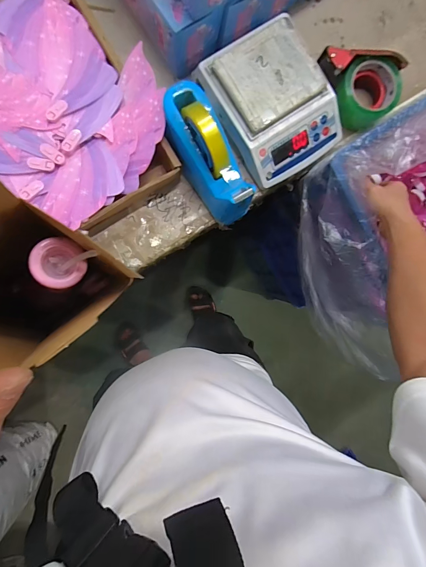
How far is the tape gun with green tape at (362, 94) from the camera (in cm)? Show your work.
Edges: (317, 62), (408, 62)
True size ≈ 15.8 cm
Apparent size = 408 - 317 = 91 px
Focal length ≈ 320 px
Depth = focal length × true size / apparent size = 320 × 15.8 / 91 = 55.6 cm
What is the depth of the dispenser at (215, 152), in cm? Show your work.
Edges: (169, 87), (240, 219)
True size ≈ 23.0 cm
Apparent size = √((240 - 169)² + (219 - 87)²) = 150 px
Depth = focal length × true size / apparent size = 320 × 23.0 / 150 = 49.1 cm
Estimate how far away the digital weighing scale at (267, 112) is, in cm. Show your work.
Edges: (236, 39), (310, 165)
True size ≈ 24.4 cm
Apparent size = √((310 - 236)² + (165 - 39)²) = 146 px
Depth = focal length × true size / apparent size = 320 × 24.4 / 146 = 53.5 cm
